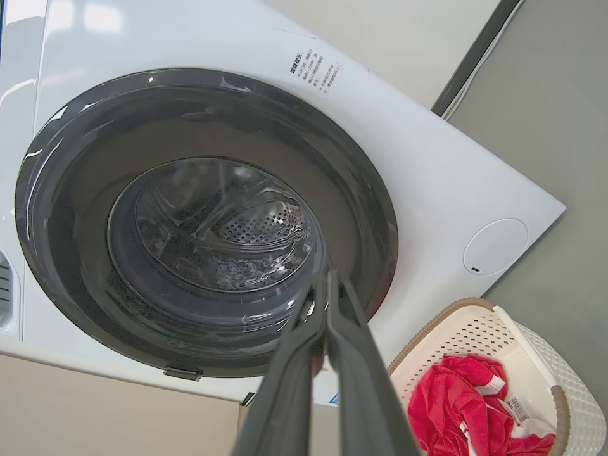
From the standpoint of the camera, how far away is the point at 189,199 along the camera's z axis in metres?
0.436

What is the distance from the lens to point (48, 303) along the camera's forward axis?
0.499m

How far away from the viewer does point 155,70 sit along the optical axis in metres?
0.308

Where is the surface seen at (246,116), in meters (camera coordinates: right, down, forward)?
(-0.056, -0.110, 0.309)

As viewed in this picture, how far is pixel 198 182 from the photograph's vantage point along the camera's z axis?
42.1 cm

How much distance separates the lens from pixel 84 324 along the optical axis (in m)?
0.468

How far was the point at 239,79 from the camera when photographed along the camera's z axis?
0.297 meters

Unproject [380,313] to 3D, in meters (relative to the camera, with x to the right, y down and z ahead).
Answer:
(0.133, 0.147, 0.529)

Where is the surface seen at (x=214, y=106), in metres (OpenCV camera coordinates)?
(-0.085, -0.116, 0.301)

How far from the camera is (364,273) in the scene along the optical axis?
42.9 centimetres

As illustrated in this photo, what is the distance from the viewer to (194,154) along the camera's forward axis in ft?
1.133

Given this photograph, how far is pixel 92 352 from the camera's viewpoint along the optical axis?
56.0 centimetres
